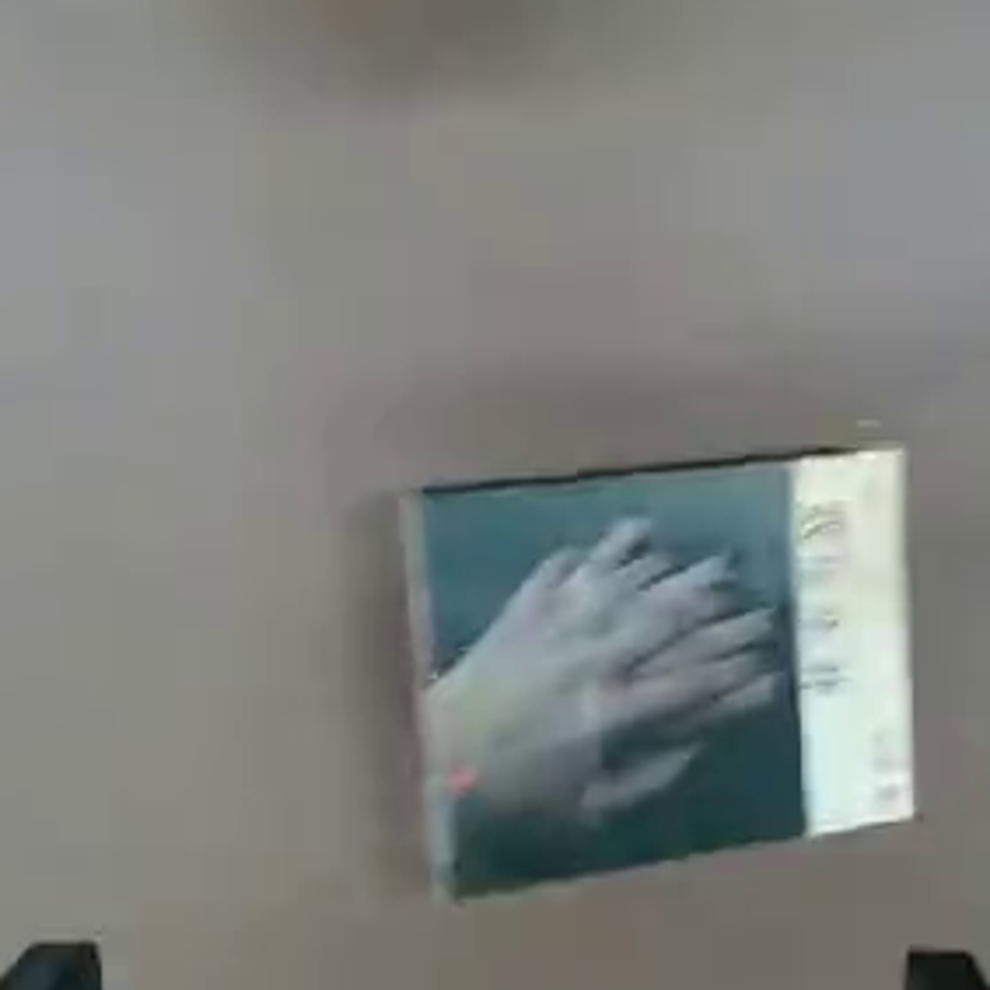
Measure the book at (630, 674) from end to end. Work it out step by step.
True span ≈ 21.3 cm
Edge pixels: (417, 695), (908, 649)
Span in the image = sqrt((908 - 417)^2 + (695 - 649)^2) = 493 px
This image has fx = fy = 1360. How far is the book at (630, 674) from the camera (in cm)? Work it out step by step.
Distance from the camera = focal length * true span / span in the image = 1360 * 21.3 / 493 = 58.8 cm
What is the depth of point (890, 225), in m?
0.574
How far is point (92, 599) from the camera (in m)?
0.522
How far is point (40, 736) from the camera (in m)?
0.525
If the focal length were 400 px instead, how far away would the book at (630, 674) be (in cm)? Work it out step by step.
Distance from the camera = focal length * true span / span in the image = 400 * 21.3 / 493 = 17.3 cm
